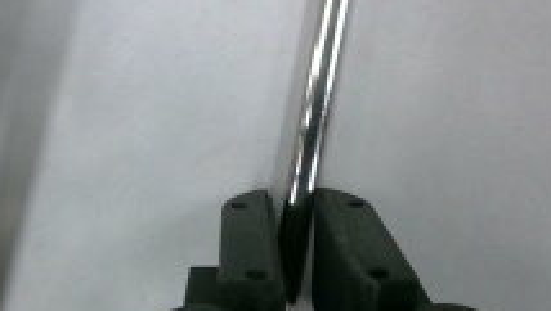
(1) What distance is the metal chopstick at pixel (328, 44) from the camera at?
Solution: Close to 10.7 centimetres.
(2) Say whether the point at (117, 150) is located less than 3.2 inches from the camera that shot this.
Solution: No.
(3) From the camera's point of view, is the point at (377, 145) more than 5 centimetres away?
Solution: Yes.
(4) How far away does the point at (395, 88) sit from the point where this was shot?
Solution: Close to 10.7 centimetres.
